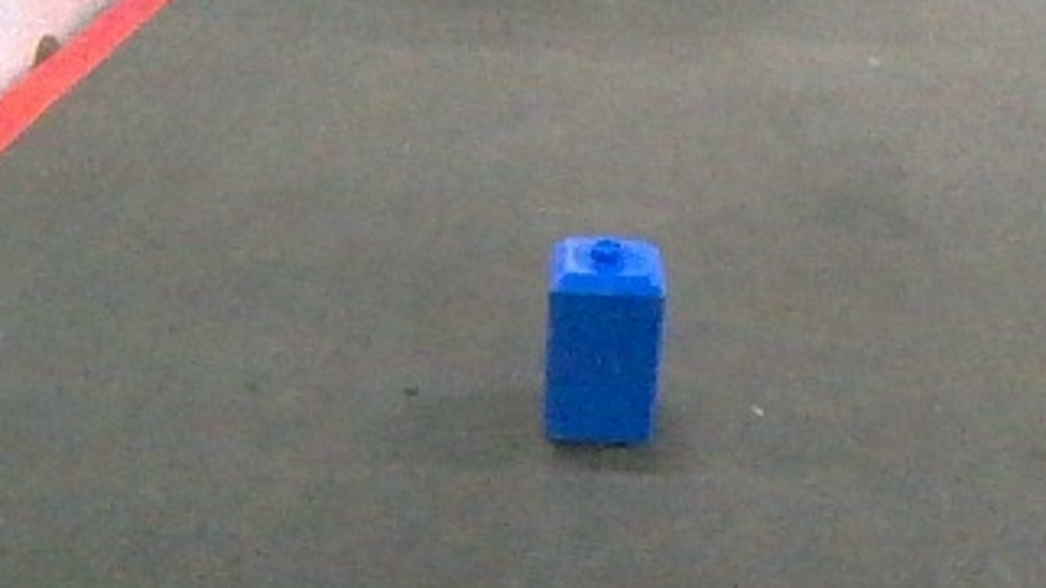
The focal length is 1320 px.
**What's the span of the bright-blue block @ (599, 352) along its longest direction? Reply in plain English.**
The physical length of the bright-blue block @ (599, 352) comes to roughly 8.4 cm.

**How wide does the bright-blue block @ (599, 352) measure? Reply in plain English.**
The breadth of the bright-blue block @ (599, 352) is about 4.4 cm.

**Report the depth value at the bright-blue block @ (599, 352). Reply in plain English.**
The depth of the bright-blue block @ (599, 352) is 52.9 cm.

